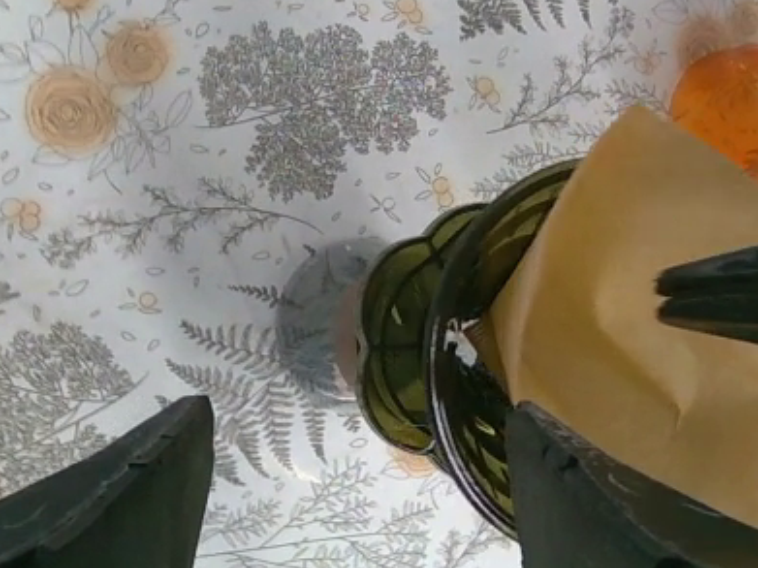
Identify whether the brown paper coffee filter is left or right of the gripper in the image.
Answer:
right
Along the approach vector, what's the offset from the TCP to the brown paper coffee filter? Use millimetres. Just the number.
Answer:
17
